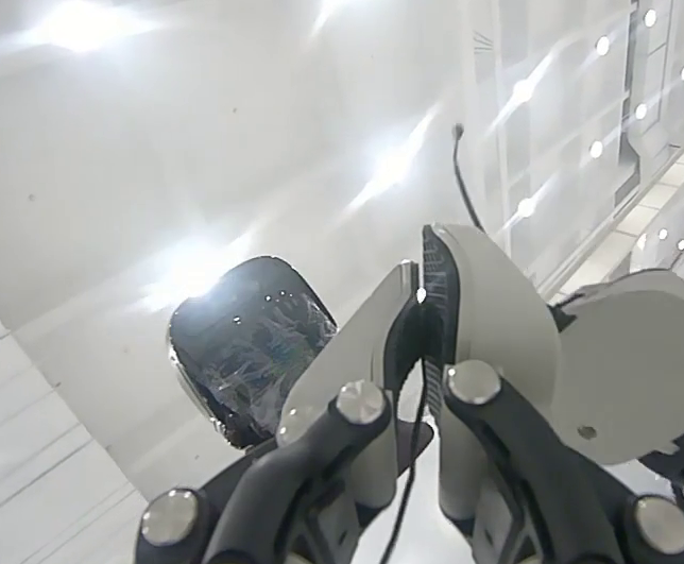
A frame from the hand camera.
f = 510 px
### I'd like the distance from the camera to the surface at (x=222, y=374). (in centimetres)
48.3 cm.

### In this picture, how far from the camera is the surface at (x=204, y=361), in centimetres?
48.8 cm.

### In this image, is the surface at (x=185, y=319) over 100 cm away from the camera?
No.

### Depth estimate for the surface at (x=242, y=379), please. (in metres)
0.480 m.

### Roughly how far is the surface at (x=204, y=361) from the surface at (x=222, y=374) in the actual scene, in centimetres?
2.1 cm.

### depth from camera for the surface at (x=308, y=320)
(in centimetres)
51.8 cm.

